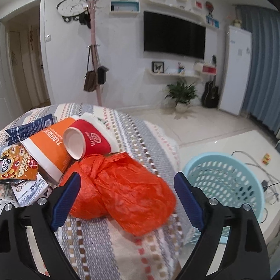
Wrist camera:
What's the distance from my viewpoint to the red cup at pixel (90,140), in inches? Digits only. 7.2
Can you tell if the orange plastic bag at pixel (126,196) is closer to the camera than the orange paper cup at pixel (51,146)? yes
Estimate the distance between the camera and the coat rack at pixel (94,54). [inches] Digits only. 44.8
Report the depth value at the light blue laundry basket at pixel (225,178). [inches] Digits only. 14.2
